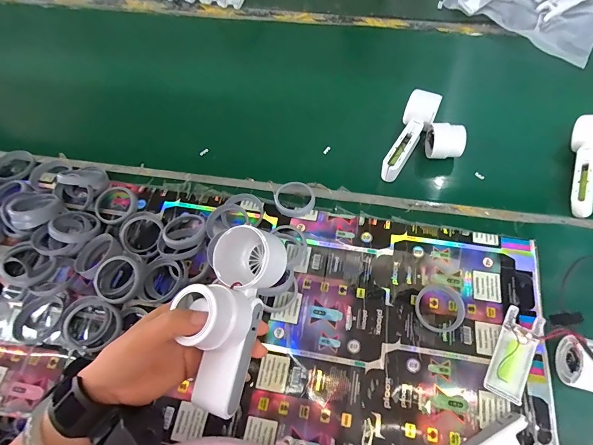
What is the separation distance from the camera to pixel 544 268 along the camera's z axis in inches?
17.09

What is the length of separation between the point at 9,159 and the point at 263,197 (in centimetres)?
44.3

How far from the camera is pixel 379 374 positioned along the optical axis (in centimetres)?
40.2

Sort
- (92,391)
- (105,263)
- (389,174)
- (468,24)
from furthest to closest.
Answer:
(468,24)
(389,174)
(105,263)
(92,391)

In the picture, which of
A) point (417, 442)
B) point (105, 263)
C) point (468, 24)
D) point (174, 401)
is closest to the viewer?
point (417, 442)

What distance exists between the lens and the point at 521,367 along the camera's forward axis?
0.377 meters

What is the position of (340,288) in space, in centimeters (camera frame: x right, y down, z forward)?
(6.0, 8.8, 45.2)

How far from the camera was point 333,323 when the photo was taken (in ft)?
1.419

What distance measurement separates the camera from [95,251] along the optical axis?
50.4 centimetres

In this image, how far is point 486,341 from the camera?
405mm

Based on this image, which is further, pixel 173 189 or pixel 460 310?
pixel 173 189

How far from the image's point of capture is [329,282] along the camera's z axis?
0.456 metres

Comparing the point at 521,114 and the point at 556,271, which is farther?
the point at 521,114

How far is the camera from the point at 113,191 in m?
0.541

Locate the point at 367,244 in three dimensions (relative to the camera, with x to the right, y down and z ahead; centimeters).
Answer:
(10.1, 3.1, 47.3)

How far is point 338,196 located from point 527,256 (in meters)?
0.274

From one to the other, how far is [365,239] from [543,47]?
1.804 ft

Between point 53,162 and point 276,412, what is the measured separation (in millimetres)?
523

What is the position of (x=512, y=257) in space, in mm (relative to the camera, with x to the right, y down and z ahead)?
(295, 48, 447)

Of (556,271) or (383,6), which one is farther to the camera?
(383,6)

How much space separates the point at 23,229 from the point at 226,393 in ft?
1.308

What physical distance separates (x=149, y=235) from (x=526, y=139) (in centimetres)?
99.7

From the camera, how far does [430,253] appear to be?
1.508ft
